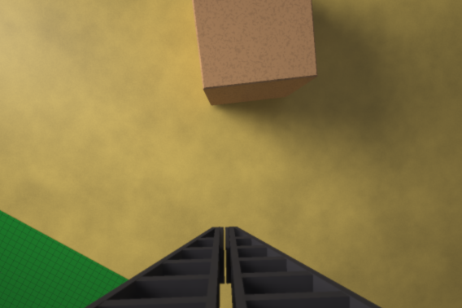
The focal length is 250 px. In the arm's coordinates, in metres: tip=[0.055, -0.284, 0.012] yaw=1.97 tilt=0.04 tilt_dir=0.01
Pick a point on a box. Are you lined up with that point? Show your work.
Box: at (253, 31)
Going straight down, the gripper lands at: (225, 198)
Offset right in the picture ≈ 0.019 m
Offset up in the picture ≈ 0.111 m
Picture right, in the arm's axes = (cos(yaw), sin(yaw)) = (cos(1.97), sin(1.97)) = (-0.389, 0.921)
Picture up, in the arm's axes = (-sin(yaw), cos(yaw)) = (-0.921, -0.389)
Move = offset right · picture right + offset up · picture up = 0.019 · (-0.389, 0.921) + 0.111 · (-0.921, -0.389) = (-0.110, -0.026) m
Goal = tip + move = (0.055, -0.284) + (-0.110, -0.026) = (-0.055, -0.310) m
Distance to move = √((-0.110)² + (-0.026)²) = 0.113 m
Lined up (within 0.02 m)? 0.113 ≥ 0.02, so no
